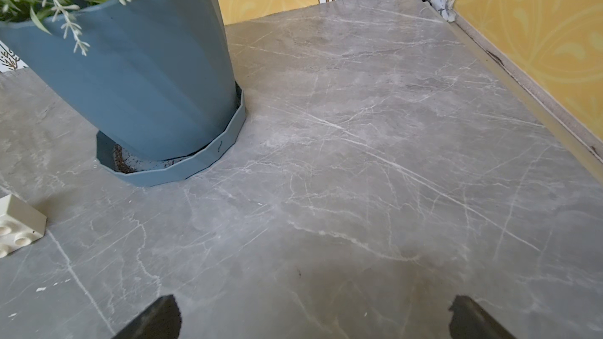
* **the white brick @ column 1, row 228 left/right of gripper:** Left
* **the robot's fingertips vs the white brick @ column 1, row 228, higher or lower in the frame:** Lower
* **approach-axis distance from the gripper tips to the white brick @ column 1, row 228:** 94 millimeters
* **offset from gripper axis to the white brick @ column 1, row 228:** 221 millimeters left / 50 millimeters down
